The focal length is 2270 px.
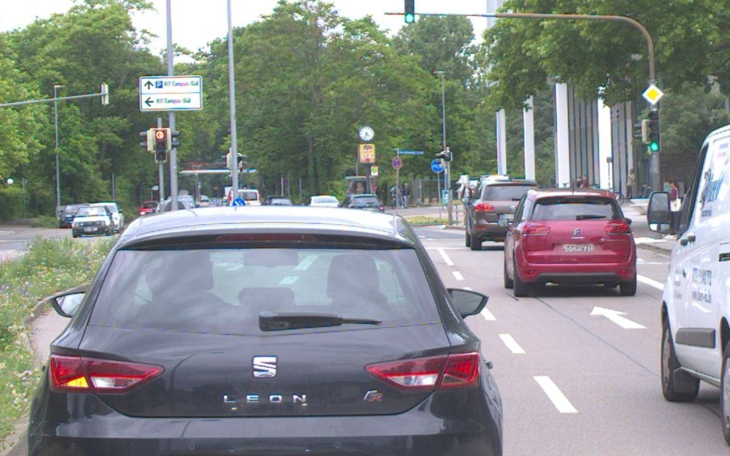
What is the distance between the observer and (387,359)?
7603mm

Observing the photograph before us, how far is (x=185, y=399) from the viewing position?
7378 millimetres

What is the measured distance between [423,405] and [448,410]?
10 cm

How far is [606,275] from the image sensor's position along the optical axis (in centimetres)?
3235

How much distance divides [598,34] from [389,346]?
5716cm

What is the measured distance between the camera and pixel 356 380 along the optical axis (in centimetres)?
738

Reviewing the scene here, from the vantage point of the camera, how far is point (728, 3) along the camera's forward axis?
200 ft

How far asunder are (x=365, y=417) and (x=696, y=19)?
5483 centimetres

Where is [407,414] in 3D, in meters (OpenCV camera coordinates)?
(0.14, 0.60, 7.42)

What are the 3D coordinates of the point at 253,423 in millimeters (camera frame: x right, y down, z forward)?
(-356, 623, 7297)

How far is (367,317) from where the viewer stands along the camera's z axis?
753cm

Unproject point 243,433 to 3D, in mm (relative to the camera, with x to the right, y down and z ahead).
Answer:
(-394, 661, 7358)

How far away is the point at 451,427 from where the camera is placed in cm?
742

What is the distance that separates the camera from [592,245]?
32270mm

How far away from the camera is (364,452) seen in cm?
741

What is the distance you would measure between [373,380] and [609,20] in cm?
5491
